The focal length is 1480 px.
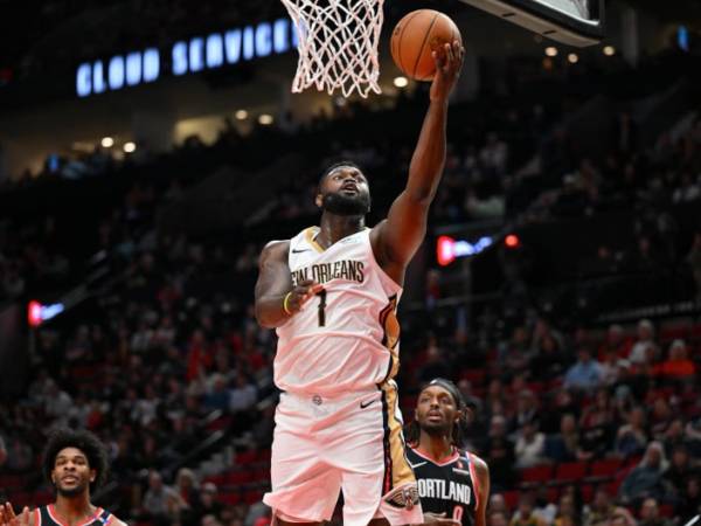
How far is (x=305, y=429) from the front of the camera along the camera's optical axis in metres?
6.24

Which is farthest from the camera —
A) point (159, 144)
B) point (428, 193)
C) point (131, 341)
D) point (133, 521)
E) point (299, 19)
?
point (159, 144)

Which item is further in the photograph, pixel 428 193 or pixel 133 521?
pixel 133 521

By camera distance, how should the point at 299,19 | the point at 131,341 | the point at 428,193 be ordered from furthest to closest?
the point at 131,341 > the point at 299,19 > the point at 428,193

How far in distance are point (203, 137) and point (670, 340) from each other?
20224 mm

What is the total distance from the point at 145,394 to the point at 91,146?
17.0 metres

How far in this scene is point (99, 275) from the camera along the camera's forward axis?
28.3 metres

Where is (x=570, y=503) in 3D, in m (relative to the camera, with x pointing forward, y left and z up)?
(12.19, -1.81, -1.98)

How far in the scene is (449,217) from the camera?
22.9 meters

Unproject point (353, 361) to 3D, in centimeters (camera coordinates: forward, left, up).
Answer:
(625, -1, -42)

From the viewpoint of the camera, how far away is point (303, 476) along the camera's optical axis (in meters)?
6.25

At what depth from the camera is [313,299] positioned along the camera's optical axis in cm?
634

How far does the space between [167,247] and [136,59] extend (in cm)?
623

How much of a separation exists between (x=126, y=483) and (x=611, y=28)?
591 inches

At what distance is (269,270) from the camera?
6.48 m

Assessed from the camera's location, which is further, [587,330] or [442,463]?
[587,330]

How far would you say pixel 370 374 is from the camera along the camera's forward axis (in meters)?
6.29

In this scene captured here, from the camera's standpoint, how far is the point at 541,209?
21156 millimetres

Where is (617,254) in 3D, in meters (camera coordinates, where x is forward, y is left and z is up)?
(19.58, -3.53, 0.12)

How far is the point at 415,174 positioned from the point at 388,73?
23948mm

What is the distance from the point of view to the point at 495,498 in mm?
11883

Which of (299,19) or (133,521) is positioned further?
(133,521)

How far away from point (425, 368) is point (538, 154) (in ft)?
24.4
